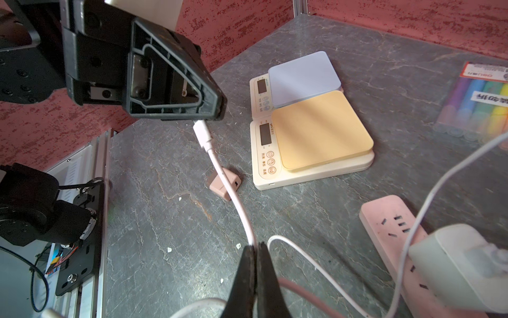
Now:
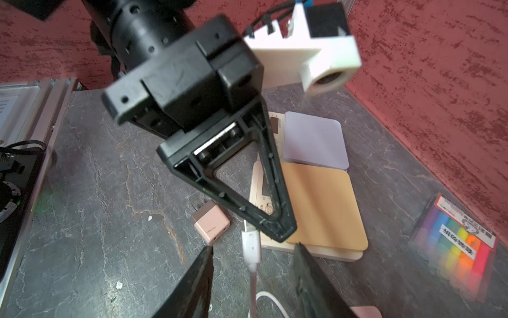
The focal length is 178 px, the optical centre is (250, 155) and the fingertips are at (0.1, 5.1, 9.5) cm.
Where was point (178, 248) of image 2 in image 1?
[205, 212]
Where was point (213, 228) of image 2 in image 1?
[224, 184]
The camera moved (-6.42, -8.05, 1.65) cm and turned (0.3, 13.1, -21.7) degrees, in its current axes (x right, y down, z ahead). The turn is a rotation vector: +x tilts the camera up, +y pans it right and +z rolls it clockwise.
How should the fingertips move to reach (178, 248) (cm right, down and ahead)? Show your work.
Same point in image 1: (205, 212)
Lens distortion: small
Without the rotation = (205, 212) rotated by (-0.3, -13.1, 21.7) degrees = (138, 188)
Disparity in y = 188 - 248 = -60 px
Pixels from centre = 188 - 155 = 33 px
Depth = (focal length × move down - pixels from centre × move ahead) / disparity = (178 × (-8.05) - 33 × 1.65) / (-60) = (-1432.9 - 54.45) / (-60) = -1487.35 / (-60) = 24.8 cm
Right of the camera ≈ -10.1 cm
Down from the camera ≈ 12.0 cm
Offset = (right, down, depth) - fingertips = (-10.1, 12.0, 24.8) - (0.1, 5.1, 9.5) = (-10.2, 6.9, 15.3) cm
Would closing now pinch that exact spot? no
